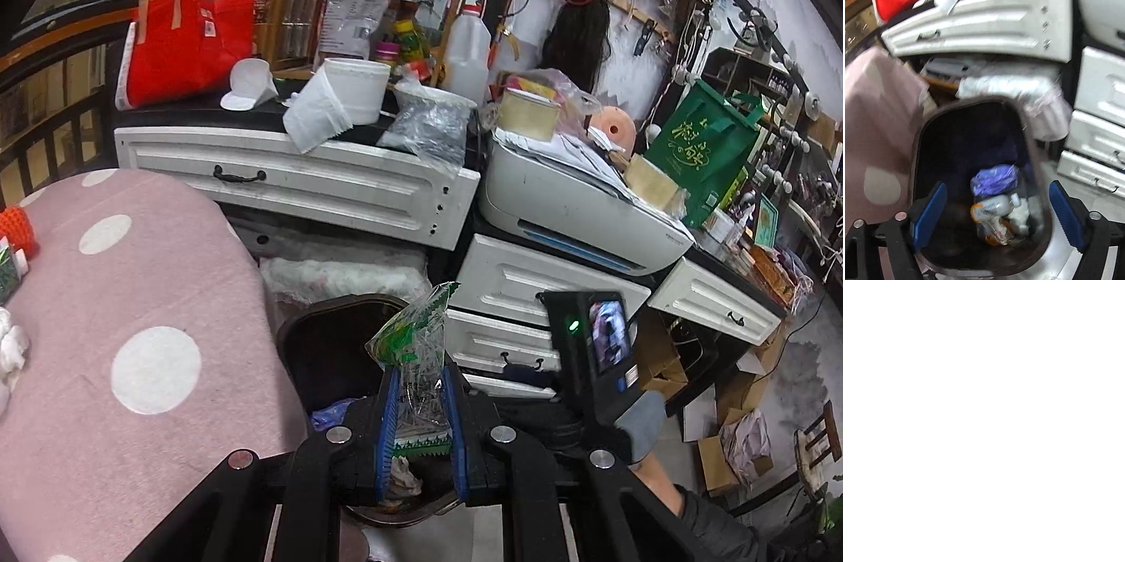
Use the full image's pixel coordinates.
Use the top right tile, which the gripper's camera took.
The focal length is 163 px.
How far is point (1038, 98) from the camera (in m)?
0.38
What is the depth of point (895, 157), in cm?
23.5
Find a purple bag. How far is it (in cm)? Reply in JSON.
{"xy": [994, 180], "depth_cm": 47.4}
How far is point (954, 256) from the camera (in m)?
0.24
